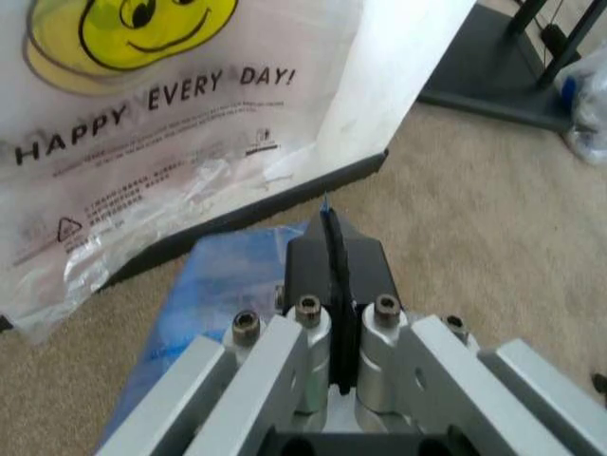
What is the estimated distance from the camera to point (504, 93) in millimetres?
979

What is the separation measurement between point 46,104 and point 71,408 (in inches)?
13.82

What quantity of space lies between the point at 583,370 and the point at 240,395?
3.129ft

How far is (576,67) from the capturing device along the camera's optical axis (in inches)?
41.25

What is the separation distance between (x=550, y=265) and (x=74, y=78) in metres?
1.04

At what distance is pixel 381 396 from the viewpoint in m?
0.09

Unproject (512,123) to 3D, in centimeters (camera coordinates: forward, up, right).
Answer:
(105.3, 27.5, 72.5)

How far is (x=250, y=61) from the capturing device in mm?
269

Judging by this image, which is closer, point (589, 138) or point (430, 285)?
point (430, 285)

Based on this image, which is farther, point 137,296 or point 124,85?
point 137,296

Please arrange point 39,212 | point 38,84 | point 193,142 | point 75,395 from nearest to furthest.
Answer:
point 38,84 → point 39,212 → point 193,142 → point 75,395

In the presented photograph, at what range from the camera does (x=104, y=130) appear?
0.22 meters

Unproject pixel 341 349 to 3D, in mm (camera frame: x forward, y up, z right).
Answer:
(100, -29, 13)

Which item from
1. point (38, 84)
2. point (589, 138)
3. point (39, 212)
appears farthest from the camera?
point (589, 138)

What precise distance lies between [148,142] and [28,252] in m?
0.11

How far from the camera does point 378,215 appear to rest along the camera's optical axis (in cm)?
70.5

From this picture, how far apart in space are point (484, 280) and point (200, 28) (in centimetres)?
74.1

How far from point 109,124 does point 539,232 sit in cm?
103.7

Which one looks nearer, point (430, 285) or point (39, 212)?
point (39, 212)

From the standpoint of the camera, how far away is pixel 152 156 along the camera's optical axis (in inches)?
10.56

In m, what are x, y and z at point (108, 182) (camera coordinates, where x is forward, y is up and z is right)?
(0.254, 0.029, -0.161)

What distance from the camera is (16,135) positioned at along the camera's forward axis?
0.612ft

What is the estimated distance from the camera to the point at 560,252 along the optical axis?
2.811 feet
